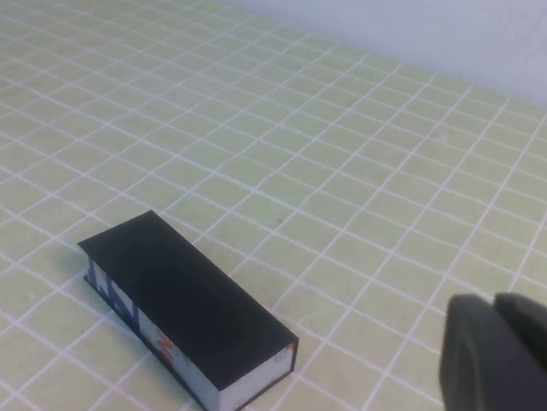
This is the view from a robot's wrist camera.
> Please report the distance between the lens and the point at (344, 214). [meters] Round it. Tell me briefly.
Measured from the camera, the point at (344, 214) is 0.58 meters away.
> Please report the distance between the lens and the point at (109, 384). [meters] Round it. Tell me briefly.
Measured from the camera, the point at (109, 384) is 0.40 meters away.
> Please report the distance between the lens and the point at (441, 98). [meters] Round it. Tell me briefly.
Measured from the camera, the point at (441, 98) is 0.78 meters away.
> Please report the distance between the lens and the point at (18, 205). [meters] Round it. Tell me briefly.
Measured from the camera, the point at (18, 205) is 0.56 meters away.
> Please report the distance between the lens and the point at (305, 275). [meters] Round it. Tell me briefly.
Measured from the camera, the point at (305, 275) is 0.50 meters away.
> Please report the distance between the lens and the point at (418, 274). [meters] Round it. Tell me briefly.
Measured from the camera, the point at (418, 274) is 0.52 meters away.
